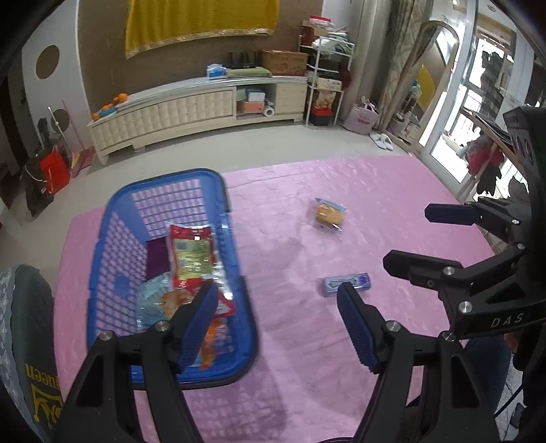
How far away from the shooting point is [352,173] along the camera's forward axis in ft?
1.69

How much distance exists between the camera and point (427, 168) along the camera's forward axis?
1.999 ft

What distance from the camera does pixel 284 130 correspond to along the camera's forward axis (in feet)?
4.99

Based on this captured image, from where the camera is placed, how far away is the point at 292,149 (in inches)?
53.59

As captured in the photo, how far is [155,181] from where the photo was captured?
256 millimetres

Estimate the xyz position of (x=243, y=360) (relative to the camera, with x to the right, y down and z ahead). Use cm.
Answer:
(-2.6, 10.3, 13.8)

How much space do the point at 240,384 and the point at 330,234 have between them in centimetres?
29.7

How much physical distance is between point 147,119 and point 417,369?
174.1 cm

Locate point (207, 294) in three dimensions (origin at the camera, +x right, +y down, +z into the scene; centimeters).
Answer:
(-3.5, 3.3, 9.8)

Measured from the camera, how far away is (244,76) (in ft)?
3.89

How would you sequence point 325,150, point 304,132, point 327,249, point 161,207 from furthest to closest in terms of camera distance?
point 304,132 > point 325,150 > point 327,249 > point 161,207

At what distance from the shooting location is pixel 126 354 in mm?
55

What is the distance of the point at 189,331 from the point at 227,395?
8.71 inches

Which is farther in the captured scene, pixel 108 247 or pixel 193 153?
pixel 193 153

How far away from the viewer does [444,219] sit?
0.15 m

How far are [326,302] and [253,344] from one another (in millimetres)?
183

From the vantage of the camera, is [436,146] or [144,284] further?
[436,146]

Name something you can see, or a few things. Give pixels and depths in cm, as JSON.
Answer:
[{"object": "small blue pack", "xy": [359, 281], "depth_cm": 30.7}, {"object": "long cream cabinet", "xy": [190, 109], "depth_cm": 121.0}, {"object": "yellow bun", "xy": [327, 215], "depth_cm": 38.2}, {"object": "blue plastic basket", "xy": [170, 177], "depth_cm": 26.1}]
